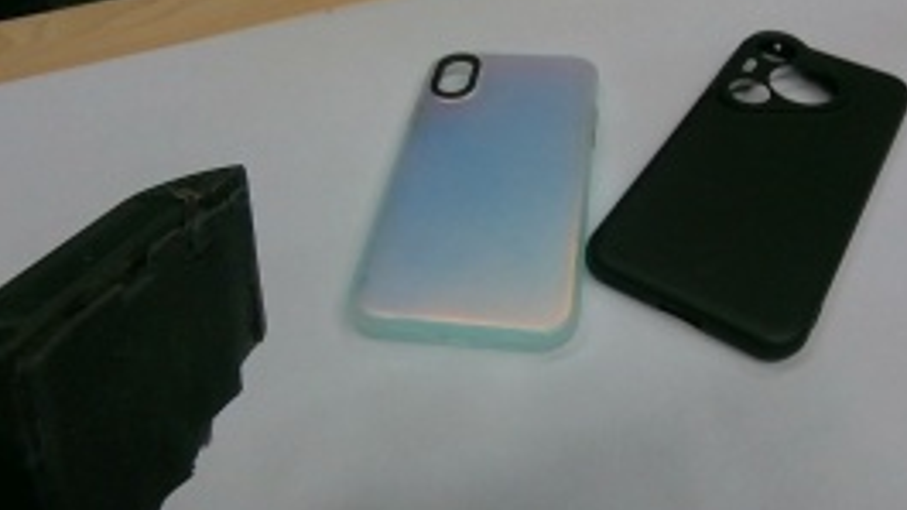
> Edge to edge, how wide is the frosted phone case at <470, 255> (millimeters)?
Best guess: 71 millimeters.
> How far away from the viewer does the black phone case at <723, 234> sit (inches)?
Its depth is about 10.2 inches.
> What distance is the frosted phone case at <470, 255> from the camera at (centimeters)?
The frosted phone case at <470, 255> sits about 25.1 centimeters away.
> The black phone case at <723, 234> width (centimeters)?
Best guess: 7.4 centimeters.
